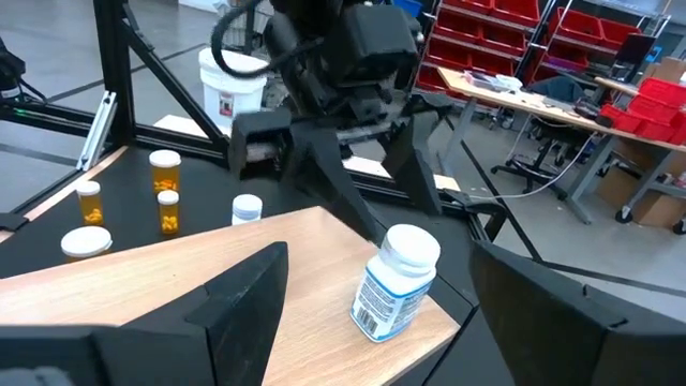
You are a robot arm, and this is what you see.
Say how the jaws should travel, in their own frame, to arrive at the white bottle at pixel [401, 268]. 3 cm right, 7 cm down and 11 cm forward in the hand's frame.
